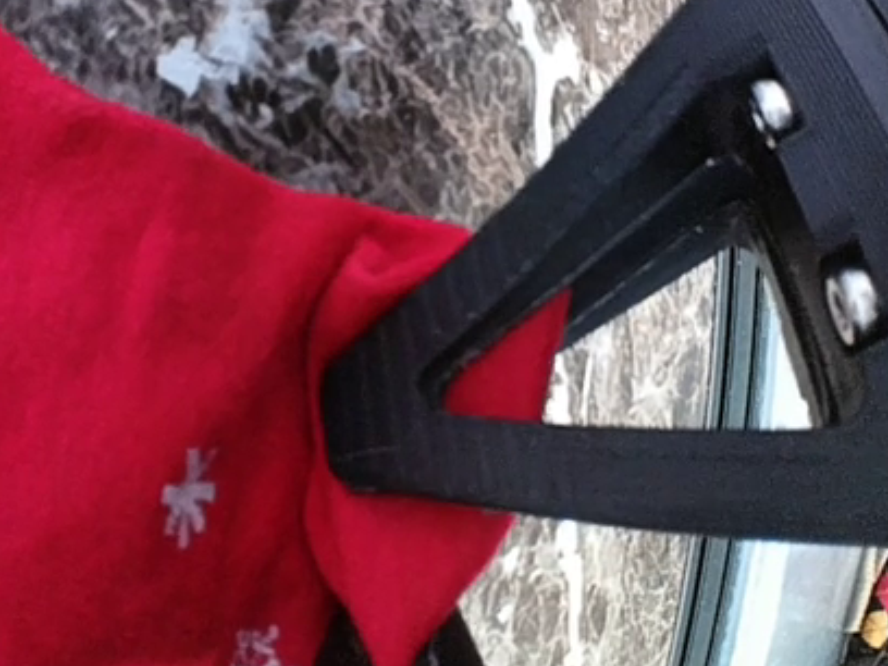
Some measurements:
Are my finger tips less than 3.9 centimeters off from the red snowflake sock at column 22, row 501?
no
